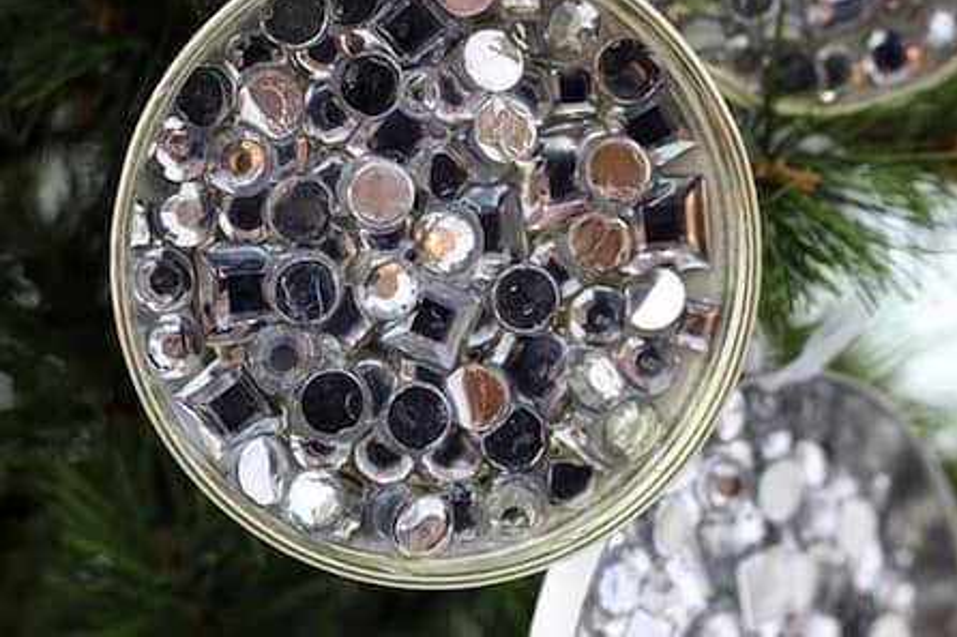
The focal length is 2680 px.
how far is it the reflective gemstone located at x=335, y=404 to the mason jar lid ornament located at x=782, y=532
A rough figure will do.
A string stretched from the reflective gemstone located at x=335, y=404 to the mason jar lid ornament located at x=782, y=532 would measure 4 inches.
how far is it pixel x=413, y=153 to pixel x=649, y=170
A rough figure will do.
A string stretched from pixel x=413, y=153 to pixel x=649, y=170 would measure 1 inch.
how far is it the mosaic of rhinestones located at x=430, y=254 to pixel x=880, y=65
A rough figure will do.
A string stretched from the mosaic of rhinestones located at x=430, y=254 to pixel x=880, y=65 would measure 4 inches.
For this image, determine the depth of the mosaic of rhinestones located at x=430, y=254. A rough figure will do.
From the viewpoint of this photo, the mosaic of rhinestones located at x=430, y=254 is 12 inches away.
How far away does the mason jar lid ornament located at x=782, y=532 sit from the point where this was shot? A rough figure will do.
Along the camera's viewing axis, the mason jar lid ornament located at x=782, y=532 is 14 inches out.
